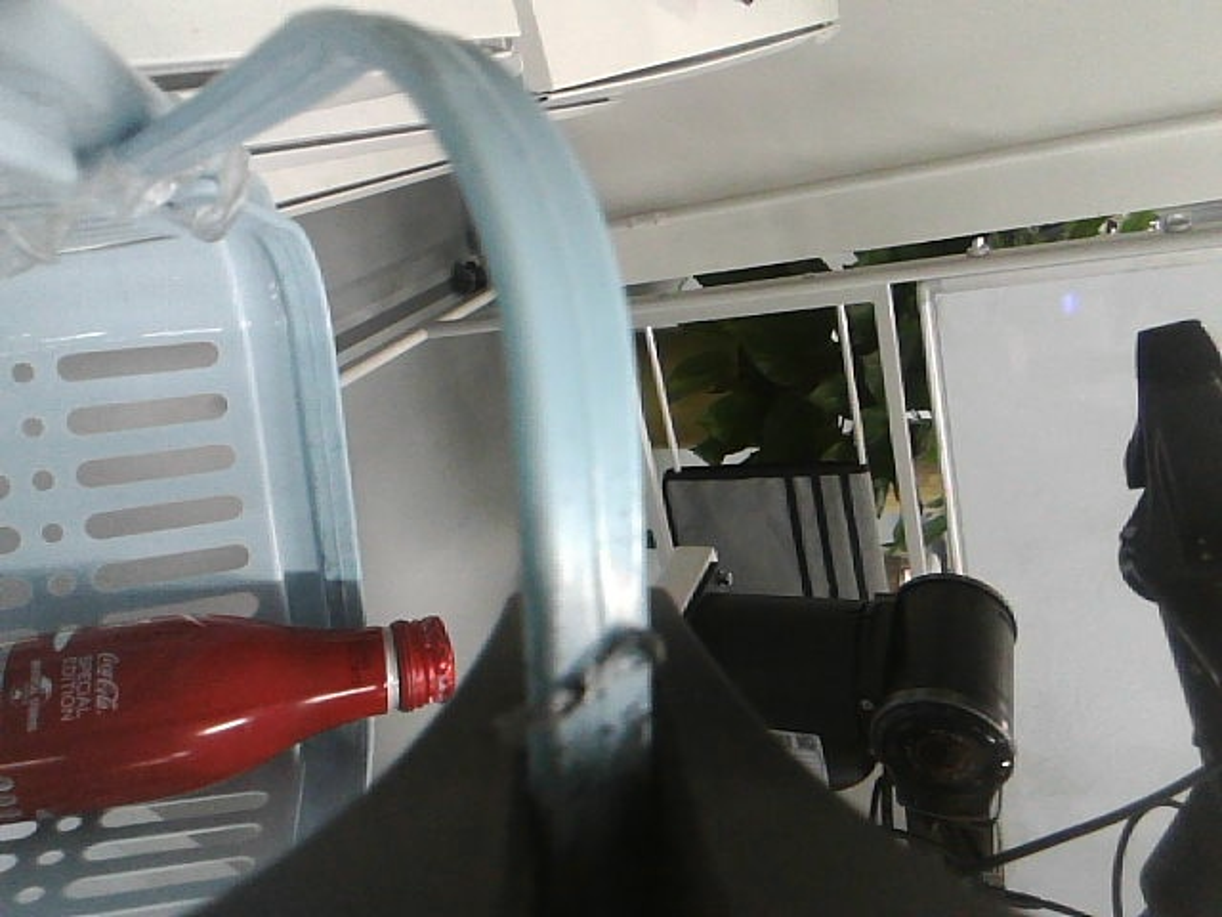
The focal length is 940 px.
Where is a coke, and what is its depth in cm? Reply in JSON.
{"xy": [191, 694], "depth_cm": 26.4}
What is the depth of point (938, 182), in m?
1.061
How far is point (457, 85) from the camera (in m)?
0.084
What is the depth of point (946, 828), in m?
0.431
